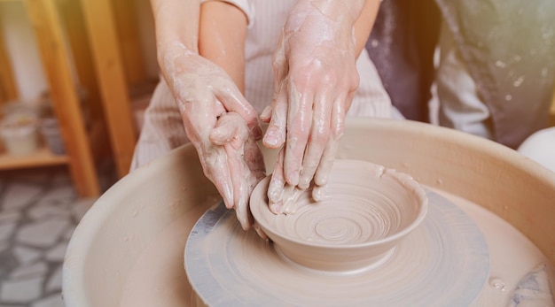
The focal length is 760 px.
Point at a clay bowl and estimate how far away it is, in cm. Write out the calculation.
Pixel: (346, 218)
Opposite edges: (268, 236), (426, 199)
Span in the image = √((426 − 268)² + (236 − 199)²) = 162 px
True span ≈ 15.0 cm
Distance = focal length × true span / span in the image = 760 × 15.0 / 162 = 70.4 cm
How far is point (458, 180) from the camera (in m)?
0.83
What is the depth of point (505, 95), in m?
1.00
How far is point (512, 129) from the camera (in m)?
1.03
